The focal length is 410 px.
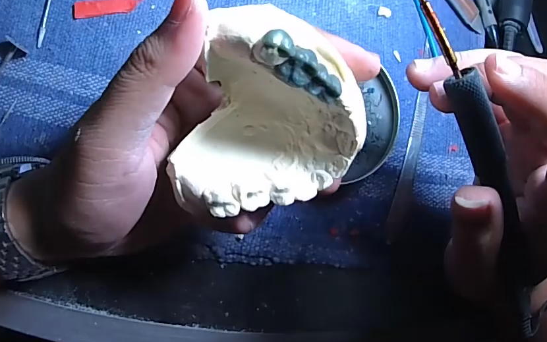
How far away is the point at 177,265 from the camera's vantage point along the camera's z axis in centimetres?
22.5

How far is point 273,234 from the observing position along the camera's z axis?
0.235 metres

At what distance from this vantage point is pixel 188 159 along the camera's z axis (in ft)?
0.461

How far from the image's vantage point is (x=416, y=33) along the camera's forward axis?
0.878ft

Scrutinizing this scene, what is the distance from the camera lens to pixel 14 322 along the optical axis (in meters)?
0.198

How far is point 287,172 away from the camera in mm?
145

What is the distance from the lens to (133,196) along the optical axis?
0.431 feet

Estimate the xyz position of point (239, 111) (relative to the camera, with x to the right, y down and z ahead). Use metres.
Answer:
(-0.012, -0.022, 0.145)

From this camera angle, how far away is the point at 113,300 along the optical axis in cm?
21.5

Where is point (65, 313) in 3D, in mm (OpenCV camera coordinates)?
(-114, 91, 207)

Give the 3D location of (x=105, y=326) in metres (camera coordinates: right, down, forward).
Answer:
(-0.091, 0.096, 0.212)

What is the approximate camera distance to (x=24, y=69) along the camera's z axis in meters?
0.200

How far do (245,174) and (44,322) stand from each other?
6.43 inches
